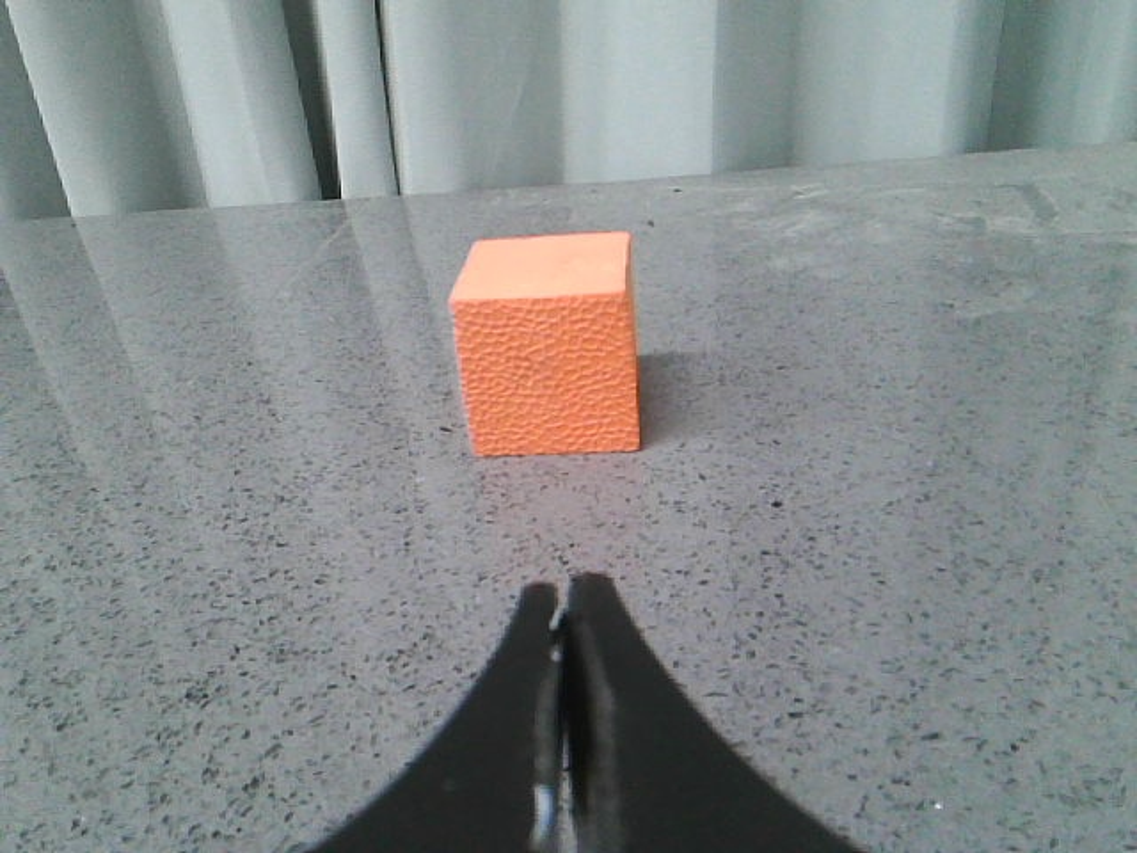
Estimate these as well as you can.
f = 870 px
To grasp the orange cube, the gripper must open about 5.8 centimetres.
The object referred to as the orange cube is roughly 8.2 centimetres long.
